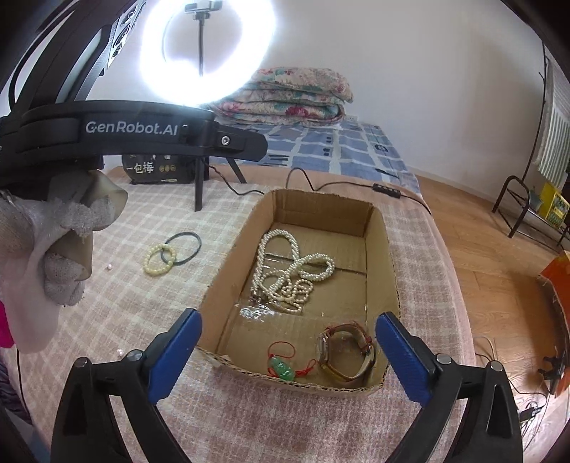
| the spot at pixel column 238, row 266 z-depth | 25.4 centimeters. |
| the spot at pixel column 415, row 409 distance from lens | 15.5 centimeters. |
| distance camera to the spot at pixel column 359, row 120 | 130.5 centimeters. |
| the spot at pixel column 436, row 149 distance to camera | 125.0 centimeters. |
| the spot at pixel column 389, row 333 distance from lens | 9.3 centimeters. |
